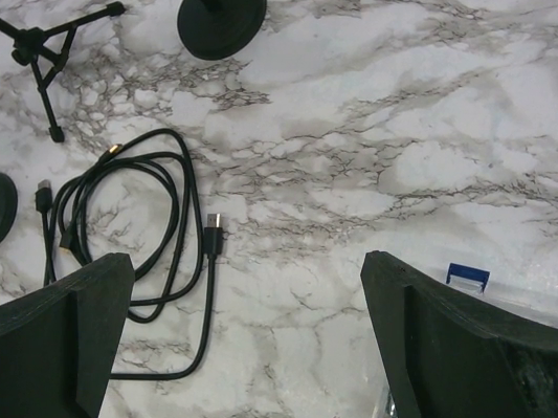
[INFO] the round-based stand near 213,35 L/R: left
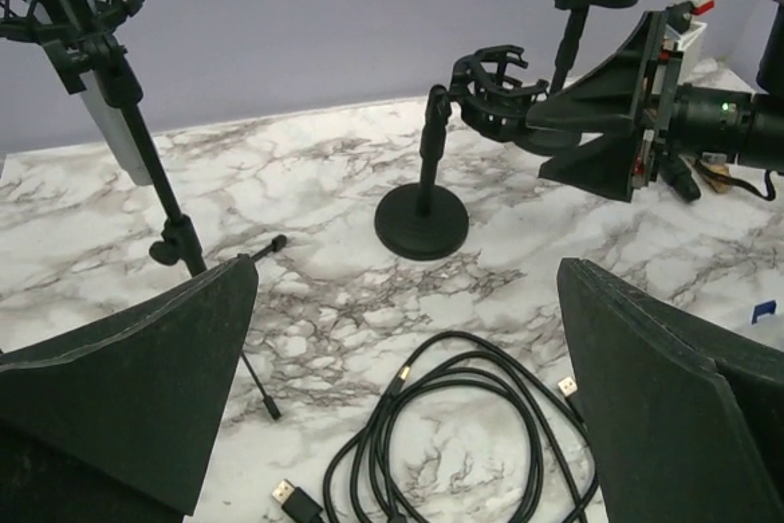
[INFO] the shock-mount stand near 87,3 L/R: left
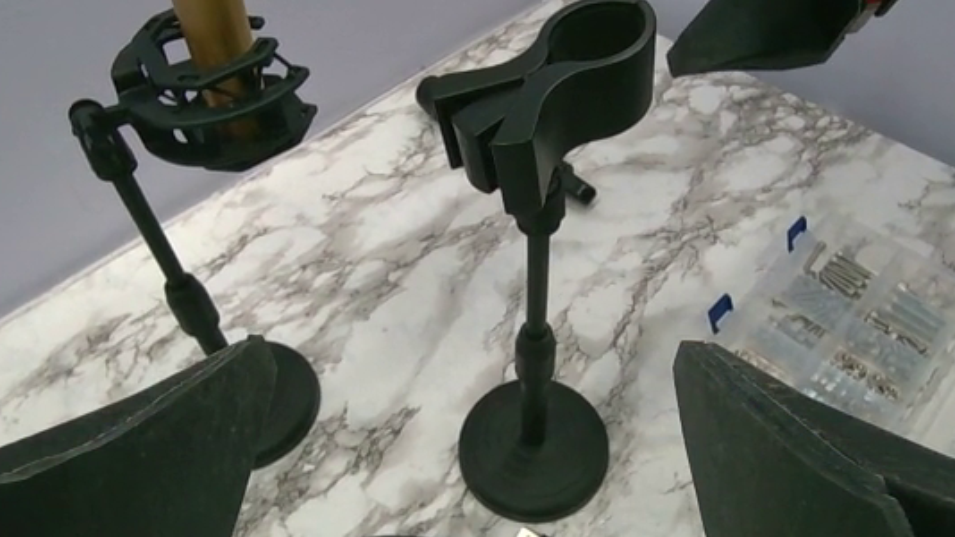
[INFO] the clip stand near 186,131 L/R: left
